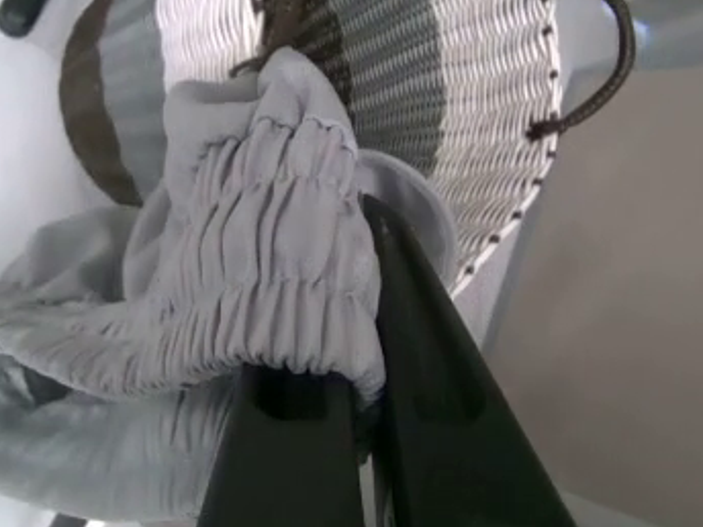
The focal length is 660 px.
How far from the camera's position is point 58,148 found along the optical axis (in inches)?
29.89

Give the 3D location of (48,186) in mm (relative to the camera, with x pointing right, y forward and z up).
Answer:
(-364, 755, 92)

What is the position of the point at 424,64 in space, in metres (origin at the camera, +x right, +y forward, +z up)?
(0.075, 0.698, 0.211)

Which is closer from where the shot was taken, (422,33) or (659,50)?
(422,33)

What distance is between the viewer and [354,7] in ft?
2.47

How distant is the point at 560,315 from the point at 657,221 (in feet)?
0.69

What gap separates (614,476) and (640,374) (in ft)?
0.49

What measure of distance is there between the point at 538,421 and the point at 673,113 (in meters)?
0.57

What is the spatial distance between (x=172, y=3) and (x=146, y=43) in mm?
61

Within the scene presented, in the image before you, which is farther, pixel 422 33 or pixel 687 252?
pixel 687 252

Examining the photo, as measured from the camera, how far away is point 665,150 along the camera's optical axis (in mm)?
1137

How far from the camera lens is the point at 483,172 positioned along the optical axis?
62.1cm

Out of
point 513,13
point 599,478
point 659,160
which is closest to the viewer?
point 513,13

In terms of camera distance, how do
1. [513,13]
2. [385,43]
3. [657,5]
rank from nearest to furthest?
[513,13], [385,43], [657,5]

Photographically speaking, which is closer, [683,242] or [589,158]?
[683,242]

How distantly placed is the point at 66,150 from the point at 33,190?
0.06 m

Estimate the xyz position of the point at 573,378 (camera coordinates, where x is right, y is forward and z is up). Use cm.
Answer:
(34.0, 107.1, -17.8)

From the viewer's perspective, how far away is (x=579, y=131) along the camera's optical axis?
125.5 cm

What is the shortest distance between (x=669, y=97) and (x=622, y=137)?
0.10 meters

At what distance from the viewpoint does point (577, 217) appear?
1181mm

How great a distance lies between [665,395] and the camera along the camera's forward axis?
97.6cm

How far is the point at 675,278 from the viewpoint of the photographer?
103.5 centimetres

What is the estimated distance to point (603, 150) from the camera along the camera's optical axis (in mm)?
1212
